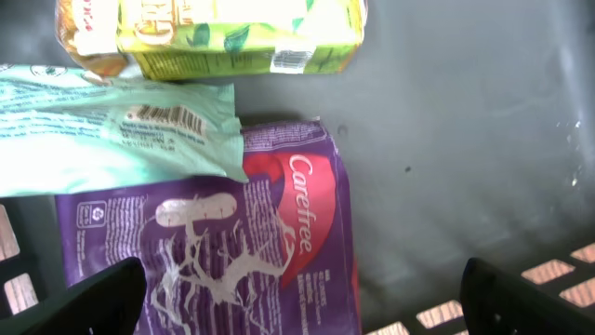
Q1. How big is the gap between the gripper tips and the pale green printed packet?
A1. About 8.1 cm from the pale green printed packet.

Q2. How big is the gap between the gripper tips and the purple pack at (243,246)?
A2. About 2.8 cm from the purple pack.

